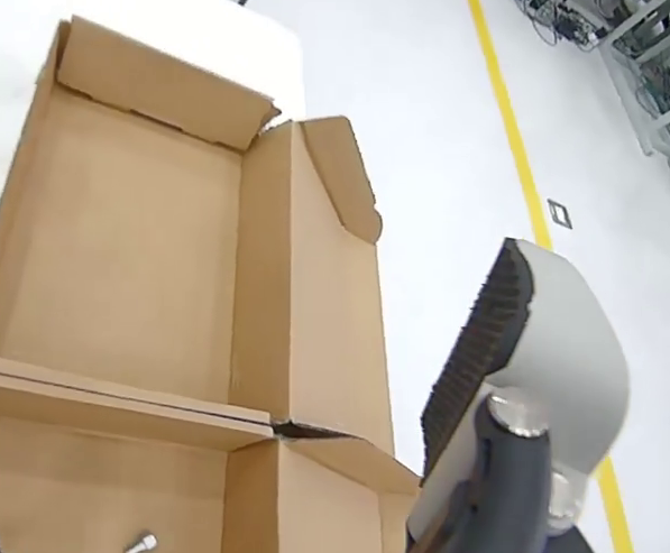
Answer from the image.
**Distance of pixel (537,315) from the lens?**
0.10 m

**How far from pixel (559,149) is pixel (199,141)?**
2.59 m

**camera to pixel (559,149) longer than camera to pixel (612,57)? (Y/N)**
N

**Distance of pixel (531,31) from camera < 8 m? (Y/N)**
Y

